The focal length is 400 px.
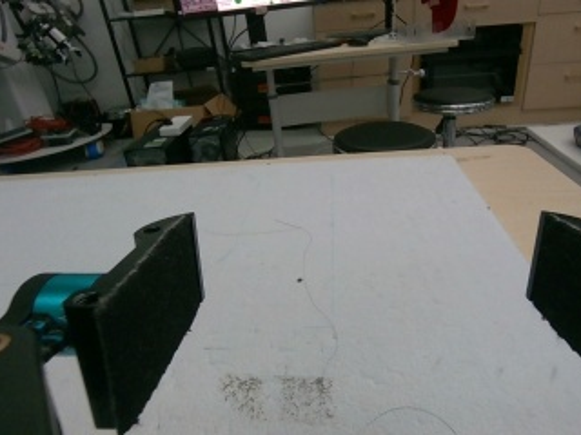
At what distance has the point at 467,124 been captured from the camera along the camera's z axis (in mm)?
2575

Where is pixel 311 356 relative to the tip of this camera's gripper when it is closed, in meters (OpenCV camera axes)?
(-0.008, 0.061, 0.079)

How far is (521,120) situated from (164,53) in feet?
8.968

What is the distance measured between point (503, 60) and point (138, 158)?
2265 millimetres

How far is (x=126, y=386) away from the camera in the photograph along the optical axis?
0.070m

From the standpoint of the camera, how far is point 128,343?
0.071 meters

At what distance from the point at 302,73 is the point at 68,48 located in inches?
61.10

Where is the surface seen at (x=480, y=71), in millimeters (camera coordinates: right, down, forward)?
(1226, -945, 2446)

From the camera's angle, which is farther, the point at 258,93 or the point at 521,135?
the point at 258,93

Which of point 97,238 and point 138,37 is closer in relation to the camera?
point 97,238

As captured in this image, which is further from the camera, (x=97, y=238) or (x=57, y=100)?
(x=57, y=100)

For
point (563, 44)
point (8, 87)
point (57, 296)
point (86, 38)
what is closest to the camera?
point (57, 296)

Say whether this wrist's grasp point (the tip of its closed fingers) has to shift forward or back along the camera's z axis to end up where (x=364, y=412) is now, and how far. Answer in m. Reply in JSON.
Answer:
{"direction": "forward", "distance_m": 0.049}

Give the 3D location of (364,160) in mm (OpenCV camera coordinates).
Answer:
(78, -60, 412)

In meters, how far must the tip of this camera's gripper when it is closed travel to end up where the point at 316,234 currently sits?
0.181

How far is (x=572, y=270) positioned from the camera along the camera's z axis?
82 mm

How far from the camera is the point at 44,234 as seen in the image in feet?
1.127

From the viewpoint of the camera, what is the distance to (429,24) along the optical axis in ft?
5.051

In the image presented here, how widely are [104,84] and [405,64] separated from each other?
2.329m

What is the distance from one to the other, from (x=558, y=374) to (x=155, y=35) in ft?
11.718

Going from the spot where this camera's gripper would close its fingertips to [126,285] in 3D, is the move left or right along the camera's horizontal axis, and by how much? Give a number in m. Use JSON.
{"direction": "left", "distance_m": 0.046}

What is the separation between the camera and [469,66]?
2.440 metres

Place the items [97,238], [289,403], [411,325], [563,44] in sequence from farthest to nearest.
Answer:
[563,44]
[97,238]
[411,325]
[289,403]

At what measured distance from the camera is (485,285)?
220 millimetres

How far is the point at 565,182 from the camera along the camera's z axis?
362 mm

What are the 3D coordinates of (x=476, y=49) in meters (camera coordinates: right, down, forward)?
(1.180, -1.065, 2.400)

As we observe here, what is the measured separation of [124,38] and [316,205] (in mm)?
3390
